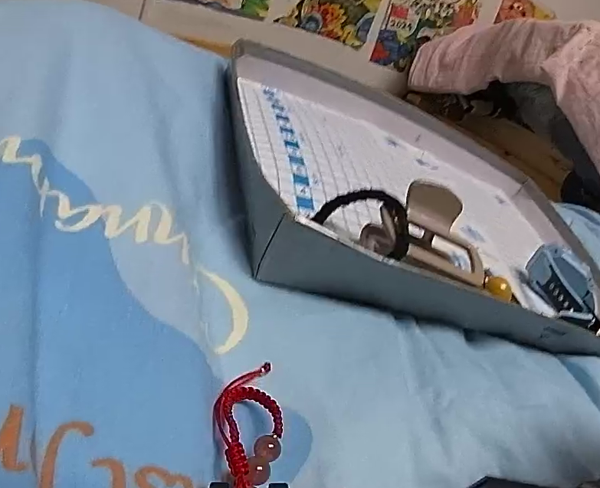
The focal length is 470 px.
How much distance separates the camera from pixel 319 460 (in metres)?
0.126

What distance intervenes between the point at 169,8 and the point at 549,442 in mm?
1092

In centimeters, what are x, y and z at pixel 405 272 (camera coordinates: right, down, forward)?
(4.4, 1.1, 19.7)

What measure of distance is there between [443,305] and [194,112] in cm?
16.1

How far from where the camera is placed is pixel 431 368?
186mm

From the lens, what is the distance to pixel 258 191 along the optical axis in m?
0.199

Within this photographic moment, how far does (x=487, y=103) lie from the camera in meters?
0.933

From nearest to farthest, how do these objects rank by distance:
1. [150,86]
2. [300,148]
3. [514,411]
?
[514,411], [150,86], [300,148]

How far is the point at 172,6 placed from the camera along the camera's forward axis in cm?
97.2

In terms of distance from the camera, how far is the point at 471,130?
3.303 ft

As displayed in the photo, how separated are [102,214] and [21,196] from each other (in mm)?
29

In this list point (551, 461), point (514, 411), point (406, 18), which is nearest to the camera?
point (551, 461)

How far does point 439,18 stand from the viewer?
1.119 m

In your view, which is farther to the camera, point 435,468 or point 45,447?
point 435,468

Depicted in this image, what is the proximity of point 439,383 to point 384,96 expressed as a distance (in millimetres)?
296

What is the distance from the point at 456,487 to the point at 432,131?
364 millimetres

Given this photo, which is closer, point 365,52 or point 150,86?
point 150,86

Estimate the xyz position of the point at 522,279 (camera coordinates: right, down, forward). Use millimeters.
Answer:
(169, 17, 335)

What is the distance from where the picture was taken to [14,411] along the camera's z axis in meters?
0.078

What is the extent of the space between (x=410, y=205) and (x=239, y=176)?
0.086m

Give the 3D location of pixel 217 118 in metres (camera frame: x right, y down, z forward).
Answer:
(-0.044, -0.073, 0.260)

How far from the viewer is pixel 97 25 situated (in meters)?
0.265
